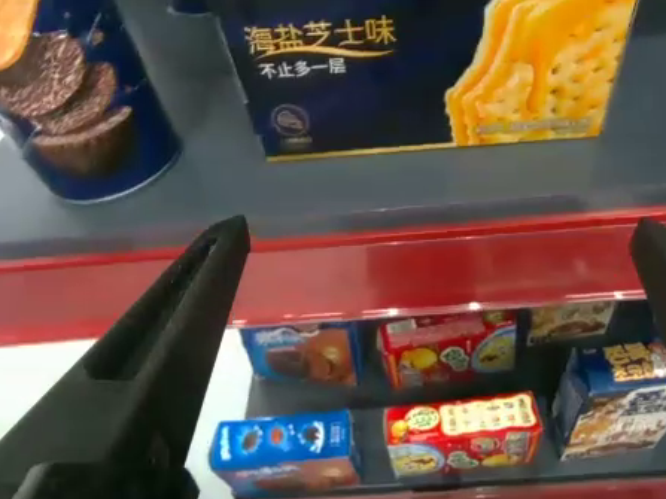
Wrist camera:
Can u tell how long the dark blue cracker box at (282, 455) is
Measure in centimeters. Answer: 13.0 centimeters
If you measured from the camera, would the dark blue cracker box at (282, 455) or the blue can at (36, 48) be closer? Answer: The blue can
What is the distance between the blue can at (36, 48) and the dark blue cracker box at (282, 455), measured point to point? Measure in centimeters. Answer: 35.8 centimeters
